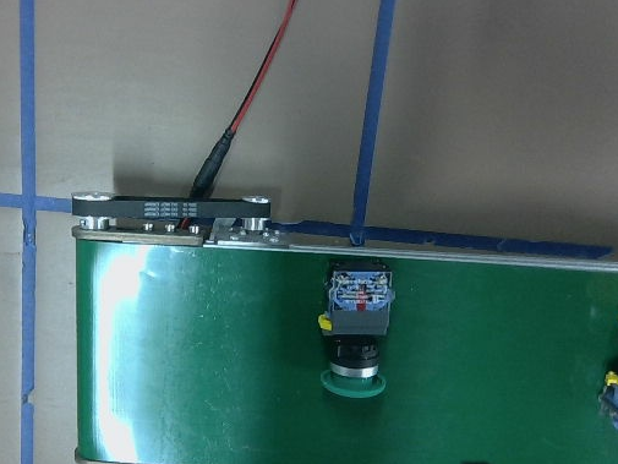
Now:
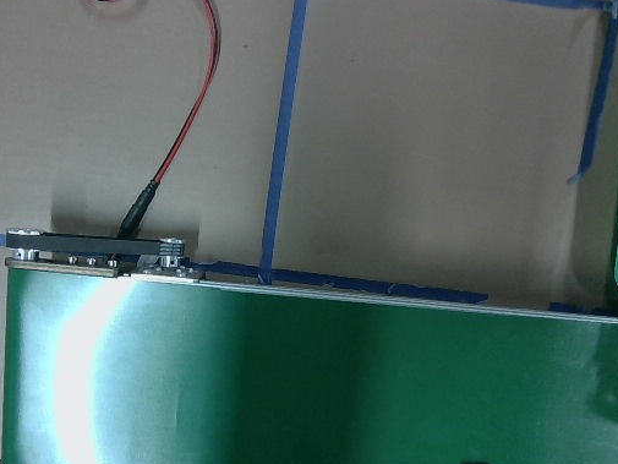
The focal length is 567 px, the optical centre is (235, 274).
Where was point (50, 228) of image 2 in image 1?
[113, 189]
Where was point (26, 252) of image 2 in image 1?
[95, 220]
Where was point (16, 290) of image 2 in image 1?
[86, 263]
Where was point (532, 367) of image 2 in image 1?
out of view
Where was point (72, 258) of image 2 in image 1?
[148, 225]
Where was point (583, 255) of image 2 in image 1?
out of view
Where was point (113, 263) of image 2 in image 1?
[194, 229]
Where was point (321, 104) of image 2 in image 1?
[424, 31]
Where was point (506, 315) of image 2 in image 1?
out of view
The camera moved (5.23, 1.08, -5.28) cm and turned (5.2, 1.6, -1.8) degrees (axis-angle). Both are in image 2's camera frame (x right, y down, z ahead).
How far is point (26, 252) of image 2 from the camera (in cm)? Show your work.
Same point in image 1: (95, 220)
Lens distortion: small
Corrected for the turn = (95, 220) rotated by (-5.2, -1.6, 1.8) degrees = (80, 267)
Parallax in x = 80 - 26 = 54 px
Pixels from centre = 80 - 235 = -155 px
Depth = (focal length · move right - pixels from centre · move ahead) / parallax = (567 · 5.23 - (-155) · (-5.28)) / 54 = (2965.41 - 818.4) / 54 = 2147.01 / 54 = 39.8 cm
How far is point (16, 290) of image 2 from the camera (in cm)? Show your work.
Same point in image 1: (86, 263)
Lens distortion: small
Corrected for the turn = (86, 263) rotated by (-5.2, -1.6, 1.8) degrees = (68, 310)
Parallax in x = 68 - 16 = 52 px
Pixels from centre = 68 - 235 = -167 px
Depth = (focal length · move right - pixels from centre · move ahead) / parallax = (567 · 5.23 - (-167) · (-5.28)) / 52 = (2965.41 - 881.76) / 52 = 2083.65 / 52 = 40.1 cm
